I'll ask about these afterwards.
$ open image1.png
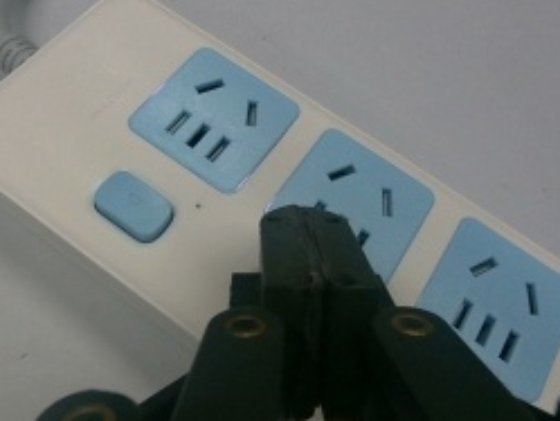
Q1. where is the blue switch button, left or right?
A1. left

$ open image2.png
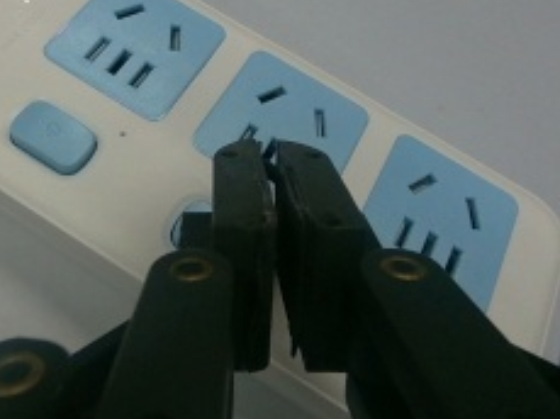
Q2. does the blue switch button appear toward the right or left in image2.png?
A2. left

